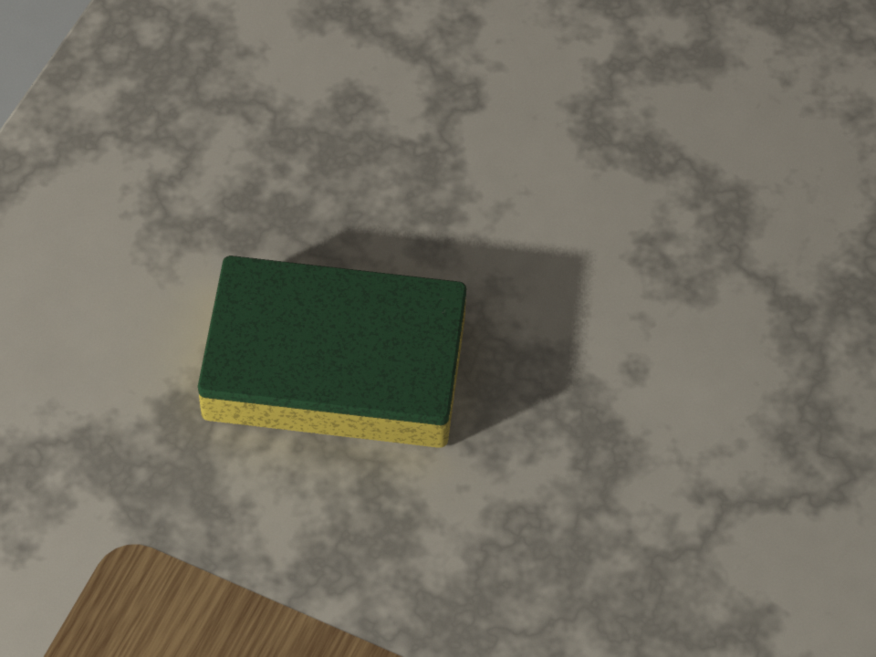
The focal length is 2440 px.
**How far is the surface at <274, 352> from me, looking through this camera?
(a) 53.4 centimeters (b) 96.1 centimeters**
(b)

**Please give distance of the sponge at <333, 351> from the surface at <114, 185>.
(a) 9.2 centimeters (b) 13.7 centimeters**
(b)

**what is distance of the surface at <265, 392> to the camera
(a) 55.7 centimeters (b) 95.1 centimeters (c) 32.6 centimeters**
(b)

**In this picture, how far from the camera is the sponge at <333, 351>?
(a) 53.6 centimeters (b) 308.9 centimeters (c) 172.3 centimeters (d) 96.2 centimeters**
(d)

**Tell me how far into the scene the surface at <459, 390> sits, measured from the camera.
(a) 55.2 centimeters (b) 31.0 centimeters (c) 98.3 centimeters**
(c)

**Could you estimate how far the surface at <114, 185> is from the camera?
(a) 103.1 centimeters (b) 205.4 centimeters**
(a)

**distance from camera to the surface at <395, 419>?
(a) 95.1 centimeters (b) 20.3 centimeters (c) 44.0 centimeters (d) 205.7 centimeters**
(a)

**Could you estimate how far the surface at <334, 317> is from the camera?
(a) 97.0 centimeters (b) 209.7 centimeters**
(a)

